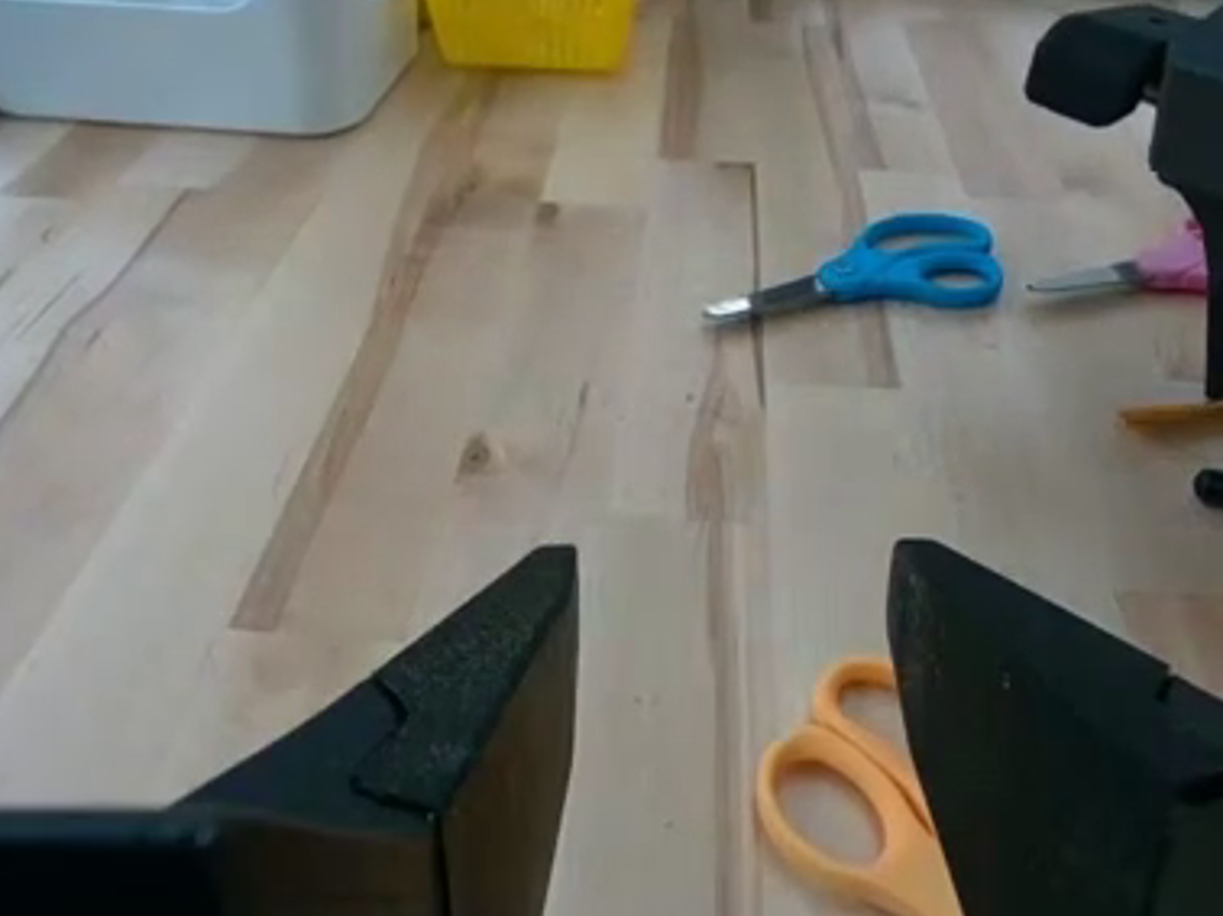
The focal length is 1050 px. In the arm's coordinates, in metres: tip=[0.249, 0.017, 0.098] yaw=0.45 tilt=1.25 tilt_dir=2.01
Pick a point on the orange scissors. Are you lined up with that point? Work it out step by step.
Orange scissors: pixel (904, 882)
Spot straight below the gripper: below the picture
Offset right in the picture ≈ 0.041 m
Offset up in the picture ≈ 0.025 m
Picture right, in the arm's axes = (cos(yaw), sin(yaw)) = (cos(0.45), sin(0.45)) = (0.900, 0.435)
Picture up, in the arm's axes = (-sin(yaw), cos(yaw)) = (-0.435, 0.900)
Move = offset right × picture right + offset up × picture up = 0.041 × (0.900, 0.435) + 0.025 × (-0.435, 0.900) = (0.026, 0.040) m
Target = tip + move = (0.249, 0.017) + (0.026, 0.040) = (0.275, 0.057) m
Distance to move = √(0.026² + 0.040²) = 0.048 m
Lined up (within 0.02 m)? 0.048 ≥ 0.02, so no
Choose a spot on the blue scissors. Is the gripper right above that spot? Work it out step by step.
Blue scissors: pixel (868, 273)
Spot straight below the gripper: below the picture
Offset right in the picture ≈ 0.072 m
Offset up in the picture ≈ 0.251 m
Picture right, in the arm's axes = (cos(yaw), sin(yaw)) = (cos(0.45), sin(0.45)) = (0.900, 0.435)
Picture up, in the arm's axes = (-sin(yaw), cos(yaw)) = (-0.435, 0.900)
Move = offset right × picture right + offset up × picture up = 0.072 × (0.900, 0.435) + 0.251 × (-0.435, 0.900) = (-0.044, 0.257) m
Target = tip + move = (0.249, 0.017) + (-0.044, 0.257) = (0.205, 0.274) m
Distance to move = √((-0.044)² + 0.257²) = 0.261 m
Lined up (within 0.02 m)? 0.261 ≥ 0.02, so no
